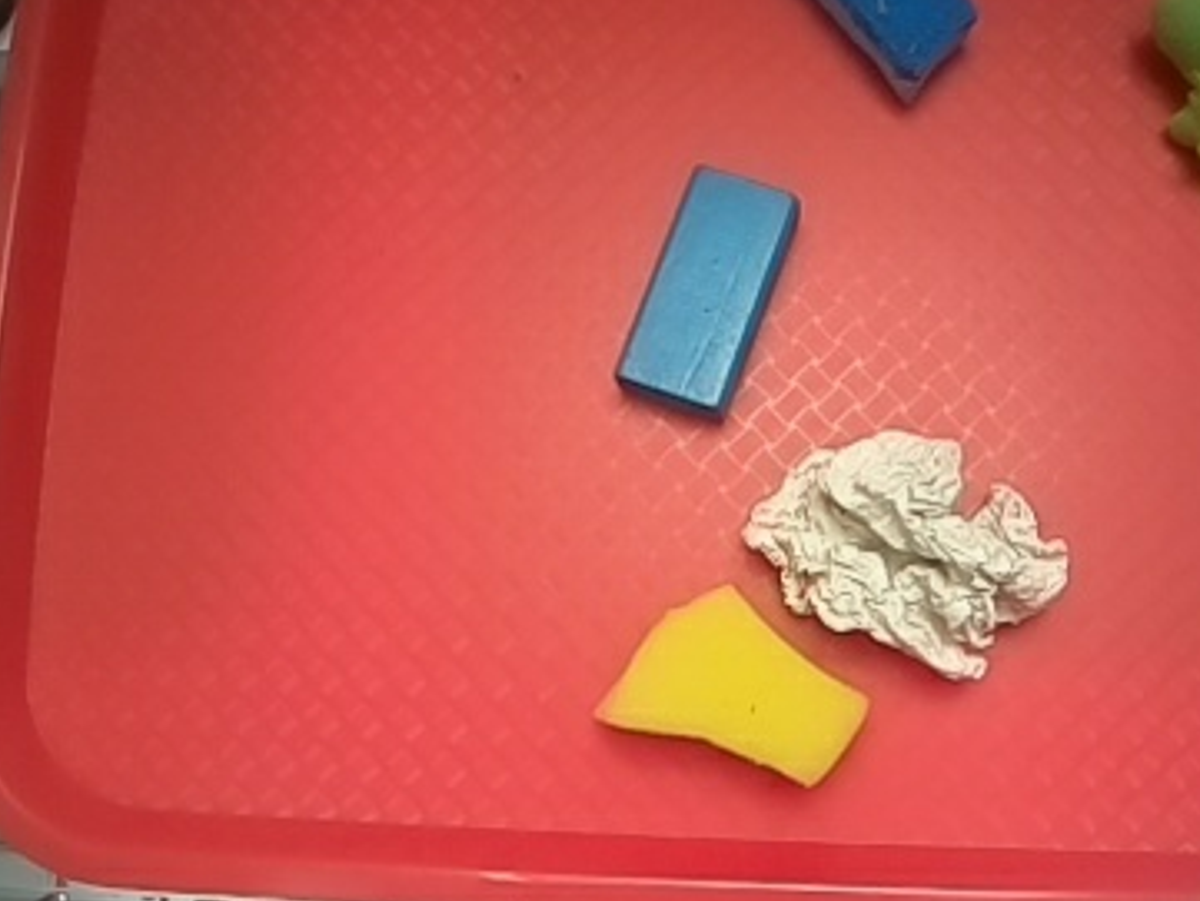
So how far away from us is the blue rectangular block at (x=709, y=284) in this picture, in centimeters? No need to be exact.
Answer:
30 cm
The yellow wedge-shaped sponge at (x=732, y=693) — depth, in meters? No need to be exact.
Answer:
0.29 m
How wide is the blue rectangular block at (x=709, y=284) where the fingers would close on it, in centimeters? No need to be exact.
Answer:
3 cm
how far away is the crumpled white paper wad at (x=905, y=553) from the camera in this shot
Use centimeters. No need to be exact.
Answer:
29 cm
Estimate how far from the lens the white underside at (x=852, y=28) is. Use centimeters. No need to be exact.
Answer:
31 cm
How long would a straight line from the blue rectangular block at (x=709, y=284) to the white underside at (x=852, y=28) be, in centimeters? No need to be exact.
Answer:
9 cm
